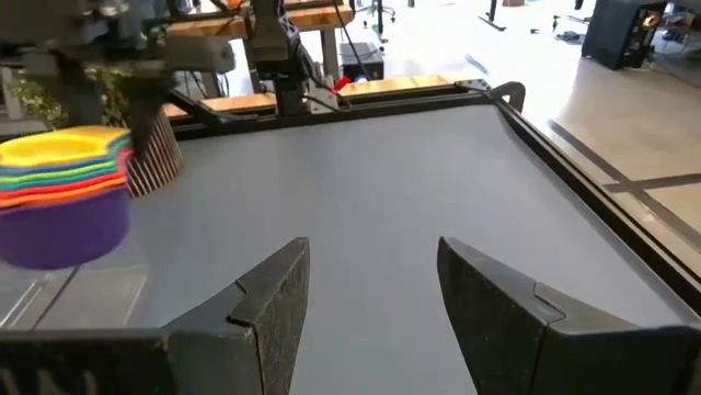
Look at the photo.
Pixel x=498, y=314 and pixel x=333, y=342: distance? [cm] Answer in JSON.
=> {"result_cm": 26.0}
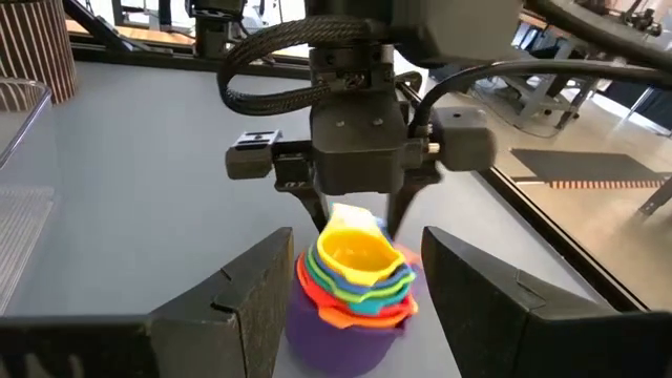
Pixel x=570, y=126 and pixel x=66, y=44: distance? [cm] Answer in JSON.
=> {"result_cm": 385.0}
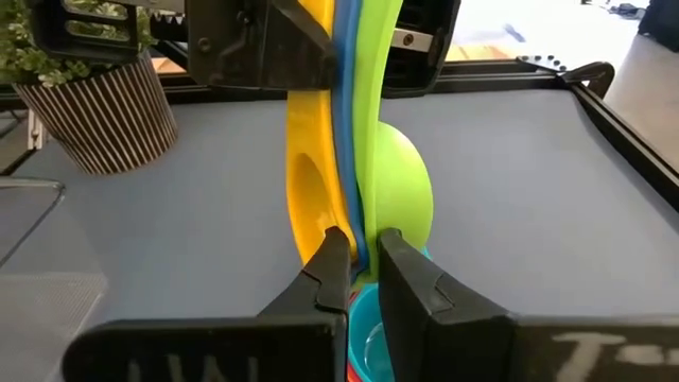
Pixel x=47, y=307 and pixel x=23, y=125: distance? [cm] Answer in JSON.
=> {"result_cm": 36.8}
